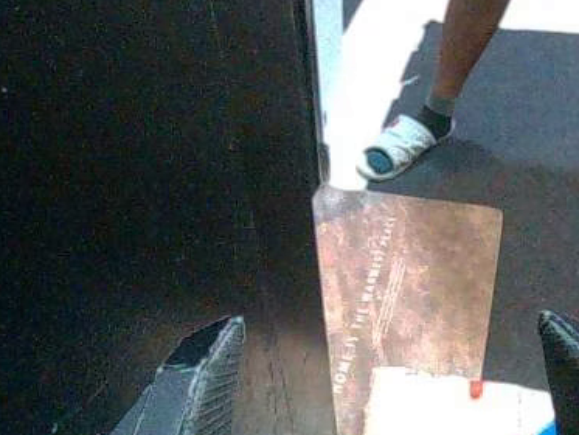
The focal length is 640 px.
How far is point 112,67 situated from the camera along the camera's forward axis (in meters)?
0.152

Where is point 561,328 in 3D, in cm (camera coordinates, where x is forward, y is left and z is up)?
(10.4, -4.6, -1.9)

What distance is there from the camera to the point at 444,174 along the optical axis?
1260 millimetres

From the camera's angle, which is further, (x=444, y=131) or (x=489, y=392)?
(x=444, y=131)

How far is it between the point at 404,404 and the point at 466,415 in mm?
71

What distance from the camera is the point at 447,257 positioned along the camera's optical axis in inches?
43.05

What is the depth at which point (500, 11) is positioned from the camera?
1.122 m

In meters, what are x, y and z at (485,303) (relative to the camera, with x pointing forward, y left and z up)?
(1.012, -0.317, -0.141)

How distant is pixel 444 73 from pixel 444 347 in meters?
0.542

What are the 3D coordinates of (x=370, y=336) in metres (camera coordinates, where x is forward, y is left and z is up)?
(0.986, -0.127, -0.188)

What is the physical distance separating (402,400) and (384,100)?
0.887 meters

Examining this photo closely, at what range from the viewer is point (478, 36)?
1.147 m

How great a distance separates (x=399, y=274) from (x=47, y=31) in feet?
3.231

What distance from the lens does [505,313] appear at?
996 mm

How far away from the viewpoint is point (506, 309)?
1.001m

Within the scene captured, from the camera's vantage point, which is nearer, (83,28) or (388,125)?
(83,28)

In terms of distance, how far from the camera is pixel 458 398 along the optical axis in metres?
0.725

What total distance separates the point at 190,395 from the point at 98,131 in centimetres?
8.3

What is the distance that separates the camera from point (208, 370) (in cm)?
9.2

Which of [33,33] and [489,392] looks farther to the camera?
[489,392]

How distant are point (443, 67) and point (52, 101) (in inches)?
45.93

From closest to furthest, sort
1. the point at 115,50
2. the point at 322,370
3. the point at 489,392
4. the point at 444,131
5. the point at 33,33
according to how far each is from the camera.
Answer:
the point at 33,33
the point at 115,50
the point at 322,370
the point at 489,392
the point at 444,131

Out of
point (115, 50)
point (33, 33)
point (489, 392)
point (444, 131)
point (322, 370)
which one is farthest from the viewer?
point (444, 131)
